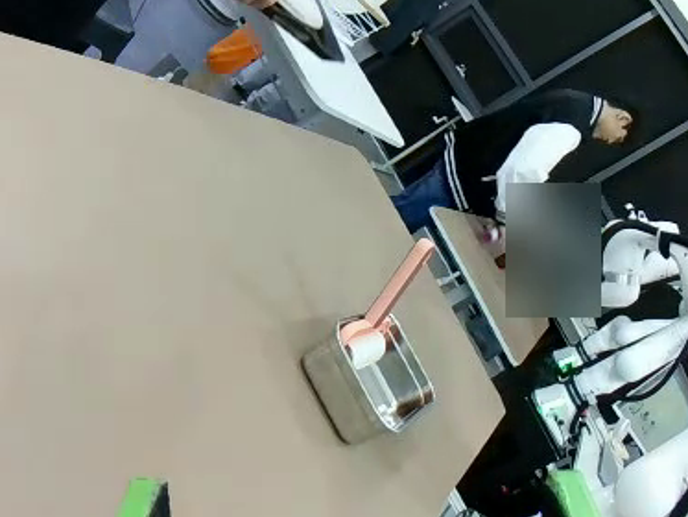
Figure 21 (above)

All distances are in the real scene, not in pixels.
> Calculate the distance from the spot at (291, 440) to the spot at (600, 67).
4.11 meters
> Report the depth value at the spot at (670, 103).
3.89 meters
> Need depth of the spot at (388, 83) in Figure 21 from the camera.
4.65 meters
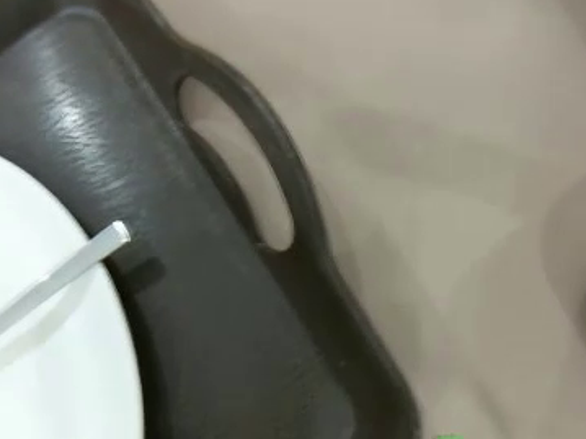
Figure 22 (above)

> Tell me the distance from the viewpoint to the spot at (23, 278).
0.23 meters
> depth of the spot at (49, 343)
0.22 meters
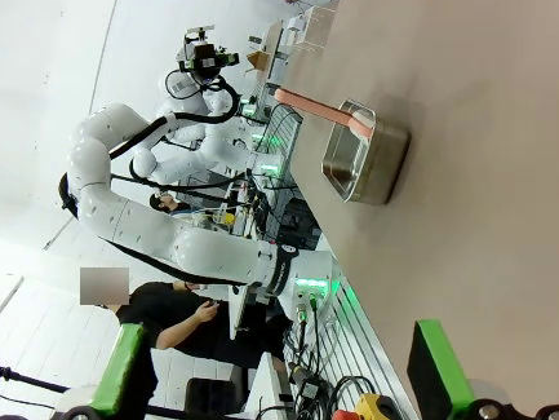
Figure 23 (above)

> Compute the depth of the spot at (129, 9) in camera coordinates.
3.96 meters
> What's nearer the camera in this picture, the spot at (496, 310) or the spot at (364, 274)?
the spot at (496, 310)
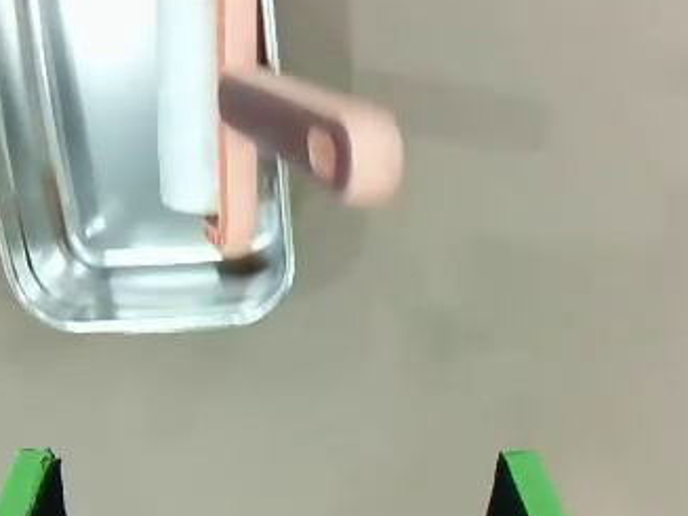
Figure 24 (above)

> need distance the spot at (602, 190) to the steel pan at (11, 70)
0.28 meters
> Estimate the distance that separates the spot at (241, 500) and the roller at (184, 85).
0.24 meters
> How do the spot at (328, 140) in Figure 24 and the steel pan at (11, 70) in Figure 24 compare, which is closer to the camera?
the spot at (328, 140) in Figure 24
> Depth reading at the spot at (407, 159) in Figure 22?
0.25 meters
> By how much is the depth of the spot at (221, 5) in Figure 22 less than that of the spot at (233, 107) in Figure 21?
0.60 meters
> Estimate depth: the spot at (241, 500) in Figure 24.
0.42 meters
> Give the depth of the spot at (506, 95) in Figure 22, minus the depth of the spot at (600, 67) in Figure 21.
-3.79 meters
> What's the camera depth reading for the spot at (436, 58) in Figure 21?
4.44 meters
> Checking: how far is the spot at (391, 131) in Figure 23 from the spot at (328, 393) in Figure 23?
0.66 meters
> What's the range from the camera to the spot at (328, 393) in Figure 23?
1.00 meters
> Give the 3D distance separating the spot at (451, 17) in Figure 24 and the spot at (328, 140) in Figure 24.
0.16 meters
